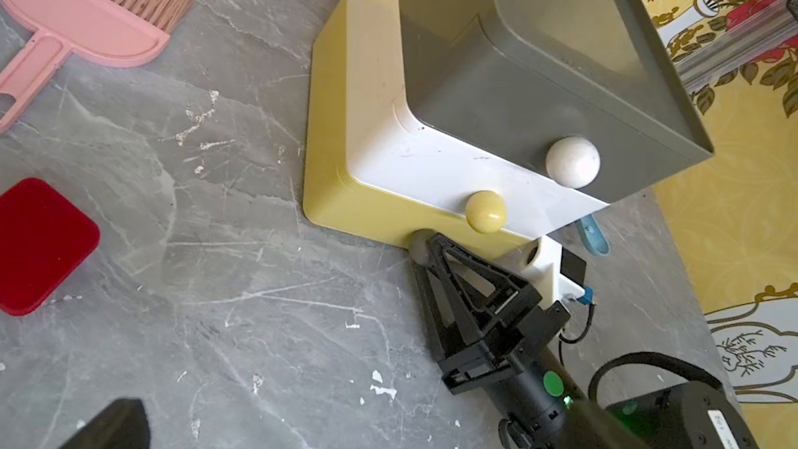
Determine the axial distance between the fingertips and the drawer @ (530, 67). In cm, please. Digits only.
15.2
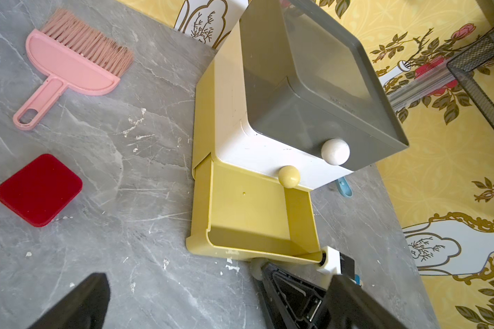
Determine the axial distance between the fingertips and the pale knob @ (256, 270). In cm, please. Digits only.
15.6
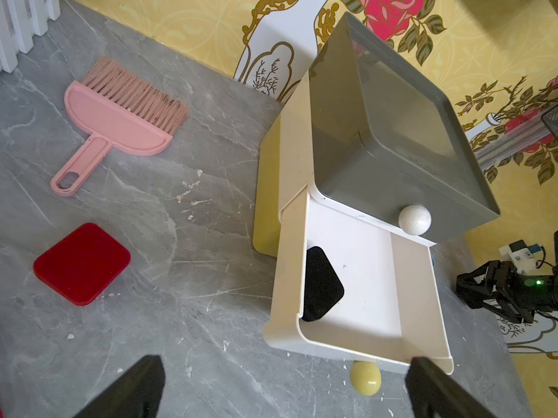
Determine the axial distance between the fingertips and the yellowish knob. In cm, please. Digits only.
9.2
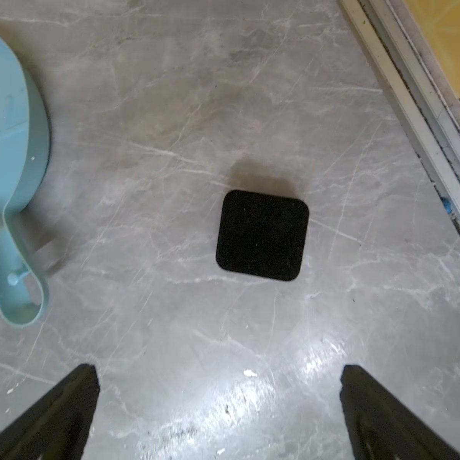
Determine the axial distance between the fingertips and the black velvety rounded-square box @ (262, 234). In cm, please. Digits only.
9.2
